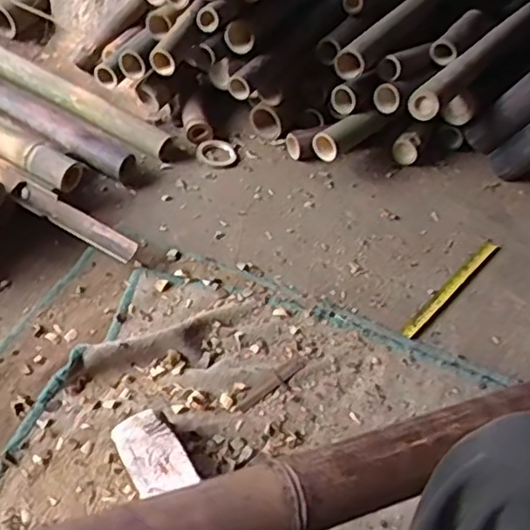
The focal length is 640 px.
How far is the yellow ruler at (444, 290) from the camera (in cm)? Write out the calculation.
Endpoints: (494, 243), (404, 336)
Physical size ≈ 21.9 cm
Size in pixels = sqrt((494 - 404)^2 + (336 - 243)^2) = 129 px
Distance from the camera = focal length * physical size / size in pixels = 640 * 21.9 / 129 = 108.7 cm
